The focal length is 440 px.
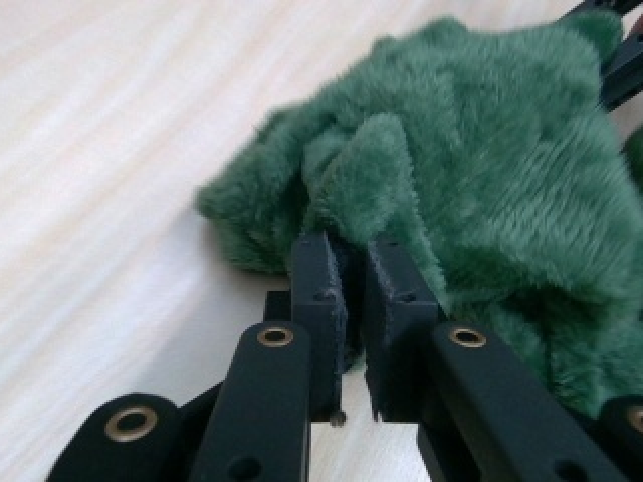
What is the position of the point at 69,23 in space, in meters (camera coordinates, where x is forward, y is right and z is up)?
(0.233, -0.139, 0.120)

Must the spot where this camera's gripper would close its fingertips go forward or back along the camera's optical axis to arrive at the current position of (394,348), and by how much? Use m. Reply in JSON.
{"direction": "back", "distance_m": 0.037}

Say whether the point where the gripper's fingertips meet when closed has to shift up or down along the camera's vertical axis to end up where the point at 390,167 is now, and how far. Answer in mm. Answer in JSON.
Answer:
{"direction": "up", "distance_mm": 24}

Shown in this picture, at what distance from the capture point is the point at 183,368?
0.497 feet

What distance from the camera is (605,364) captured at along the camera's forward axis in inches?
4.56

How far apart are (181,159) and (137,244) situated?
47mm

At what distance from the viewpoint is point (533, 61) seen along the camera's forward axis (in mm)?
108

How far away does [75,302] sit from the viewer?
6.18 inches

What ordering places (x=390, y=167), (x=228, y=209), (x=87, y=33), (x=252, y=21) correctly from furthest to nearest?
(x=252, y=21)
(x=87, y=33)
(x=228, y=209)
(x=390, y=167)

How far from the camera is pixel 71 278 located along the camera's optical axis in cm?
16.1

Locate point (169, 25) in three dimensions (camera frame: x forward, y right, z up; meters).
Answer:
(0.244, -0.086, 0.123)

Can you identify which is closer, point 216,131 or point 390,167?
point 390,167

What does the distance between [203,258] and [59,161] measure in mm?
81

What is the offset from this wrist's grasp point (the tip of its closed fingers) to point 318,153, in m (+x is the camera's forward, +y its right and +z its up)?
(0.008, -0.006, 0.032)

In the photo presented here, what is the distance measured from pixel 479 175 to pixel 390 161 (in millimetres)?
24

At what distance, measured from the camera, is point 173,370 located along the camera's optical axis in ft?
0.49

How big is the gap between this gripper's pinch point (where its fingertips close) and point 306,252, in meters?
0.02

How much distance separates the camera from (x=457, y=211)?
0.11 m

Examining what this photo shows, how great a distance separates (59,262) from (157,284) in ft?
0.13

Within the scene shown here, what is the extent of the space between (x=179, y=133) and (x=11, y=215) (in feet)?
0.26

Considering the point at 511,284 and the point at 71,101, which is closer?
the point at 511,284

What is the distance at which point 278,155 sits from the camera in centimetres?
13.2

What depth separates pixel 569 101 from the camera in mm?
107

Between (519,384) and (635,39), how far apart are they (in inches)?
6.11

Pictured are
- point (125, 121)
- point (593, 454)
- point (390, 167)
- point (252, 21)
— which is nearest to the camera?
point (593, 454)

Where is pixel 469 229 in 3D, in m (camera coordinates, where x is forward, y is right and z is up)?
(0.107, 0.036, 0.003)

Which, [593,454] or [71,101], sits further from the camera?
[71,101]
